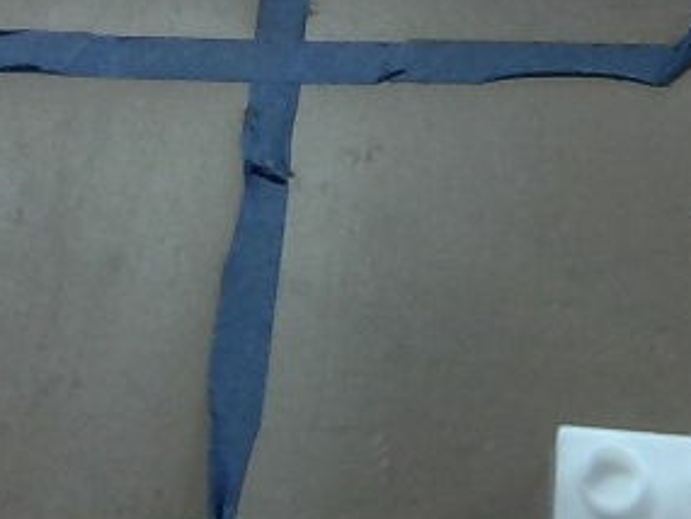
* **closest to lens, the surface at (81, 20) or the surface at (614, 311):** the surface at (614, 311)
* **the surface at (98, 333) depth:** 20.1cm
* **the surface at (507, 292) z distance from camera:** 19.6cm
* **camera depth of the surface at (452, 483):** 18.4cm
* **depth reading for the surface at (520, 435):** 18.6cm
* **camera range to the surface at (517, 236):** 20.0cm
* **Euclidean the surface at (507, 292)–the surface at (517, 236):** 1.1cm
